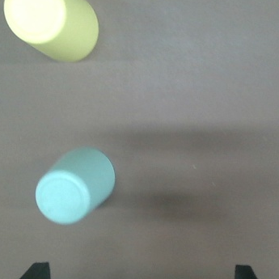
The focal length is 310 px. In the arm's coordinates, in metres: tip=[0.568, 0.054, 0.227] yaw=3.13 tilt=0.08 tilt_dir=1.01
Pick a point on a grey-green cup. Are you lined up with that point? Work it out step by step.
Grey-green cup: at (73, 185)
Spot straight below the gripper: (163, 172)
Error right in the image ≈ -0.081 m
Error up in the image ≈ 0.009 m, ignoring height (the point only appears below the landing spot because of the viewpoint)
Image right, in the arm's axes = (cos(yaw), sin(yaw)) = (cos(3.13), sin(3.13)) = (-1.000, 0.012)
Image up, in the arm's axes = (-sin(yaw), cos(yaw)) = (-0.012, -1.000)
Move = error right × image right + error up × image up = -0.081 × (-1.000, 0.012) + 0.009 × (-0.012, -1.000) = (0.081, -0.010) m
Target = tip + move = (0.568, 0.054) + (0.081, -0.010) = (0.649, 0.044) m
Length of the move = √(0.081² + (-0.010)²) = 0.082 m
Lined up (within 0.02 m)? 0.082 ≥ 0.02, so no
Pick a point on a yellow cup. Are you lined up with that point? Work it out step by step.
Yellow cup: at (51, 19)
Spot straight below the gripper: (163, 172)
Error right in the image ≈ -0.095 m
Error up in the image ≈ 0.160 m
Image right, in the arm's axes = (cos(yaw), sin(yaw)) = (cos(3.13), sin(3.13)) = (-1.000, 0.012)
Image up, in the arm's axes = (-sin(yaw), cos(yaw)) = (-0.012, -1.000)
Move = error right × image right + error up × image up = -0.095 × (-1.000, 0.012) + 0.160 × (-0.012, -1.000) = (0.093, -0.161) m
Target = tip + move = (0.568, 0.054) + (0.093, -0.161) = (0.661, -0.107) m
Length of the move = √(0.093² + (-0.161)²) = 0.186 m
Lined up (within 0.02 m)? 0.186 ≥ 0.02, so no
